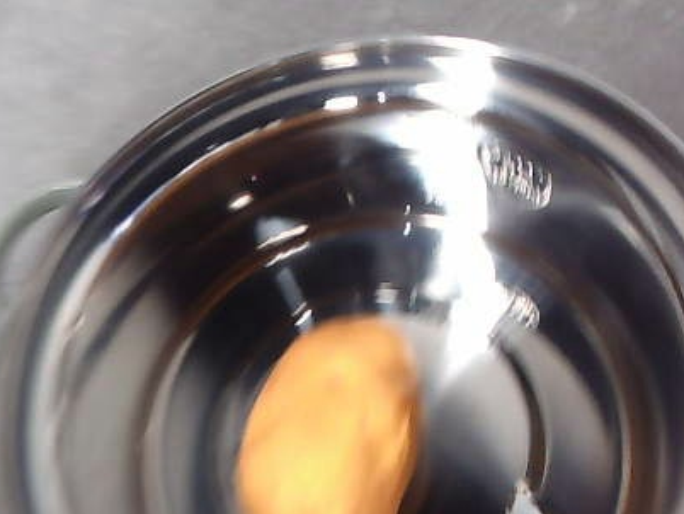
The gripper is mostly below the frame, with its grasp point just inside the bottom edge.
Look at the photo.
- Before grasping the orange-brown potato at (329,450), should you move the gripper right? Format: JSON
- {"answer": true}
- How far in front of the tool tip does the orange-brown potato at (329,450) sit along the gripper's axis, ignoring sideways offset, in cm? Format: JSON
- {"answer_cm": 11.0}
